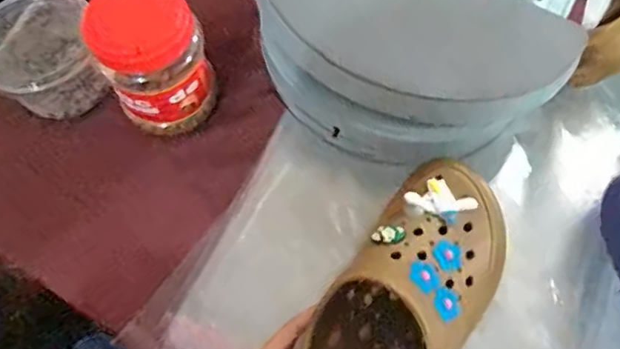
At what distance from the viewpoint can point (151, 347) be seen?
1.674 ft

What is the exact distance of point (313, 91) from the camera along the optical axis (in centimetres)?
54.8

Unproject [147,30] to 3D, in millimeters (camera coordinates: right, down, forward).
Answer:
(-129, -116, 475)

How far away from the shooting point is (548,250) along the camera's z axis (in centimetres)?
52.4

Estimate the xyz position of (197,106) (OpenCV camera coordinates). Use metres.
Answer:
(-0.106, -0.066, 0.566)

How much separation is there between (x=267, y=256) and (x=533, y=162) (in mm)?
275

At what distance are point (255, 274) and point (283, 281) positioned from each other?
26 mm

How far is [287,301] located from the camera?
541mm

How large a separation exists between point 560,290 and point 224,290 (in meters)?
0.296

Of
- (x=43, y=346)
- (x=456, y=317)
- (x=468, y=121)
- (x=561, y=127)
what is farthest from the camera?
(x=43, y=346)

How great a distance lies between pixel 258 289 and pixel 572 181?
0.315m

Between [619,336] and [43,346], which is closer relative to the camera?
[619,336]

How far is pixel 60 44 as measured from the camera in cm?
60.3

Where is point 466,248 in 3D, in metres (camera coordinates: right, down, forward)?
(0.132, 0.062, 0.483)

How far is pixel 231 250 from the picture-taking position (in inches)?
21.20

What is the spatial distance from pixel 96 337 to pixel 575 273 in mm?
539

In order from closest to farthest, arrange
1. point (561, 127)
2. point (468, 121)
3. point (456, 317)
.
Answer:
point (456, 317), point (468, 121), point (561, 127)

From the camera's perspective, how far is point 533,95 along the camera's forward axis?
19.51 inches

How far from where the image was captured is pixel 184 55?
0.510 metres

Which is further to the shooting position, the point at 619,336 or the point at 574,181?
the point at 574,181

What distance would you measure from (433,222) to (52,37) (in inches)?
16.33

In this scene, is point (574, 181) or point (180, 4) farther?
point (574, 181)

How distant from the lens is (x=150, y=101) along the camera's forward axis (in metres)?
0.536
